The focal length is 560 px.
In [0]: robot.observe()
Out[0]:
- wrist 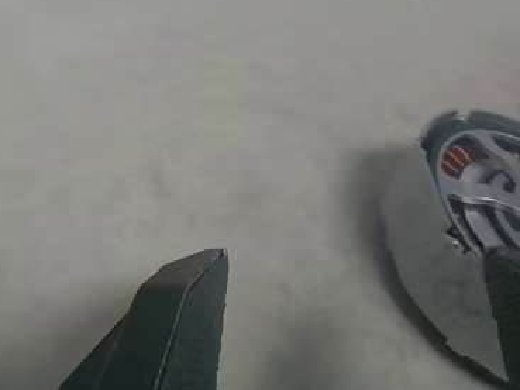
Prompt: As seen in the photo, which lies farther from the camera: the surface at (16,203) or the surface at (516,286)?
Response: surface at (16,203)

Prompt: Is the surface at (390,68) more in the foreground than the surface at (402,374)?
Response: No.

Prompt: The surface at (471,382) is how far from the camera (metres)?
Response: 0.14

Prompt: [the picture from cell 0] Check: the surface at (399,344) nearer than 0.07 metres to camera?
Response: No.

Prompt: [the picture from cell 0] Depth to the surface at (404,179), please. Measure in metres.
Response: 0.16

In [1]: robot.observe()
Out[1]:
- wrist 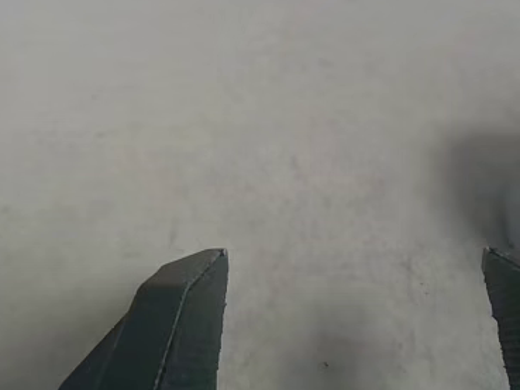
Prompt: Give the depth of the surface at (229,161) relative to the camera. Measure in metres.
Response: 0.16

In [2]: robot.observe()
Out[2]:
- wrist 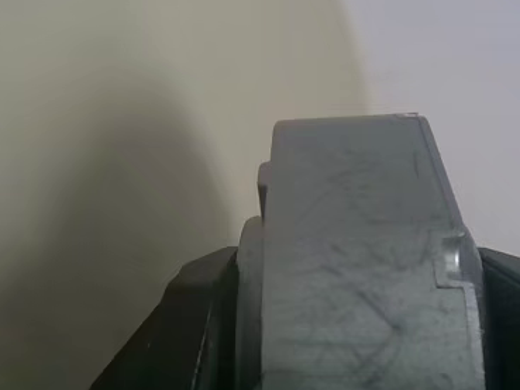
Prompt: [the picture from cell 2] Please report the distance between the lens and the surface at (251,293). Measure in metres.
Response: 0.08

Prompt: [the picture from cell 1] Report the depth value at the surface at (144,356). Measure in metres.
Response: 0.07

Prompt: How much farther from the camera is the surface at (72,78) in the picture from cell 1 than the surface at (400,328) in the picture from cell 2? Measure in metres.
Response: 0.10

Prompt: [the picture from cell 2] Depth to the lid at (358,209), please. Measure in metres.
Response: 0.08

